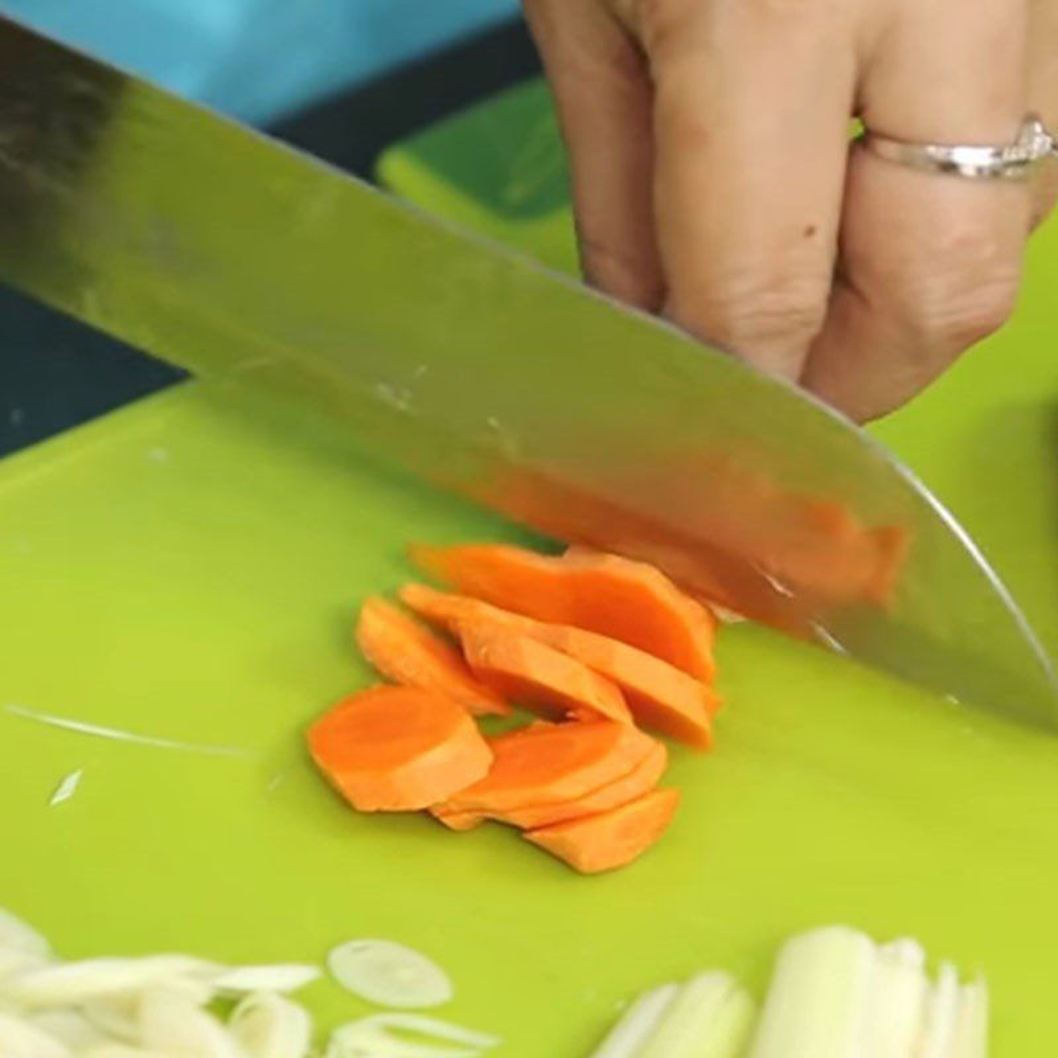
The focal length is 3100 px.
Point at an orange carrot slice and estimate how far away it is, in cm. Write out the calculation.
Pixel: (602, 656)
Edge pixels: (406, 585), (710, 714)
Span in pixels = sqrt((710 - 406)**2 + (714 - 585)**2) = 330 px
Physical span ~ 3.6 cm
Depth = focal length * physical span / span in pixels = 3100 * 3.6 / 330 = 33.8 cm
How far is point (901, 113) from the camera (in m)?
0.315
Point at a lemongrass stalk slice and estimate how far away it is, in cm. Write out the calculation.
Pixel: (389, 974)
Edge pixels: (327, 956), (452, 992)
Span in pixels = sqrt((452 - 327)**2 + (992 - 956)**2) = 130 px
Physical span ~ 1.3 cm
Depth = focal length * physical span / span in pixels = 3100 * 1.3 / 130 = 31.0 cm
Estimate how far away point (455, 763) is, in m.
0.325
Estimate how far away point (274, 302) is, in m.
0.349
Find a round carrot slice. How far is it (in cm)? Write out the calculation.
Pixel: (398, 749)
Edge pixels: (308, 745), (491, 753)
Span in pixels = sqrt((491 - 308)**2 + (753 - 745)**2) = 183 px
Physical span ~ 1.9 cm
Depth = focal length * physical span / span in pixels = 3100 * 1.9 / 183 = 32.2 cm
